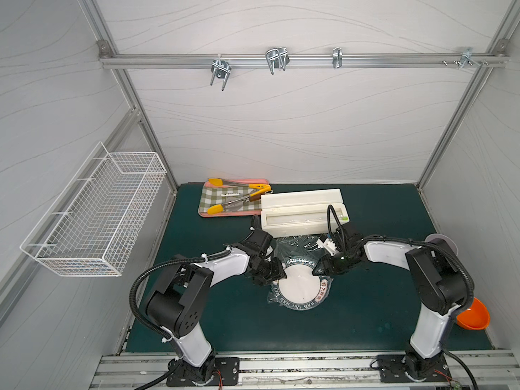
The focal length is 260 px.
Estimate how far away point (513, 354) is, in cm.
78.0
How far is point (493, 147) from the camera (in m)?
0.86
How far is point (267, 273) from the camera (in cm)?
80.9
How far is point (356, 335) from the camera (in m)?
0.81
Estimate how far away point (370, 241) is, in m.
0.70
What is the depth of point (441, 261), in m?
0.56
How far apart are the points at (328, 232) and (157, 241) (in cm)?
71.1
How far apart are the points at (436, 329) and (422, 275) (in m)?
0.16
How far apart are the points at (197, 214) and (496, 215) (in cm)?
108.5
